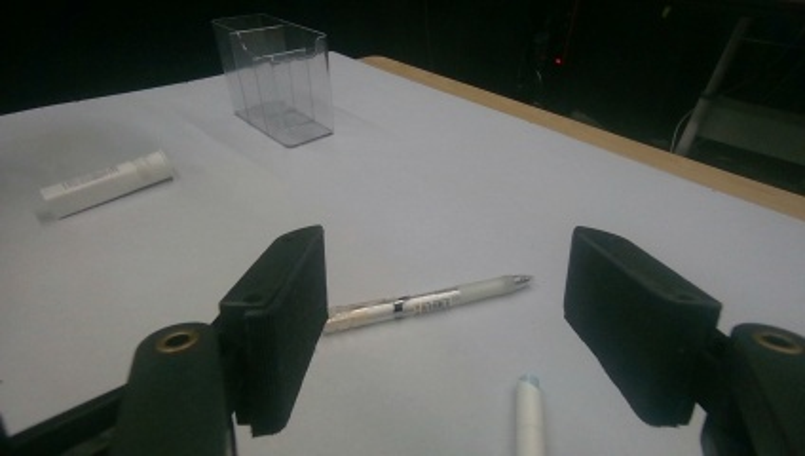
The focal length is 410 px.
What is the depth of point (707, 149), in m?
1.504
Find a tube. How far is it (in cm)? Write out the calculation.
Pixel: (105, 187)
Edges: (98, 171), (108, 200)
Apparent size = √((108 - 98)² + (200 - 171)²) = 31 px
Physical size ≈ 2.4 cm
Distance from the camera = focal length × physical size / apparent size = 410 × 2.4 / 31 = 31.7 cm
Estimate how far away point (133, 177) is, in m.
0.343
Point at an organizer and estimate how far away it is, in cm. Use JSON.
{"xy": [276, 80], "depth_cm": 39.5}
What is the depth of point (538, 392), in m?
0.201
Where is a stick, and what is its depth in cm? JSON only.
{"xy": [526, 418], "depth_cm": 19.0}
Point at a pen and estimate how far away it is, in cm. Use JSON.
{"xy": [428, 303], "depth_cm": 25.3}
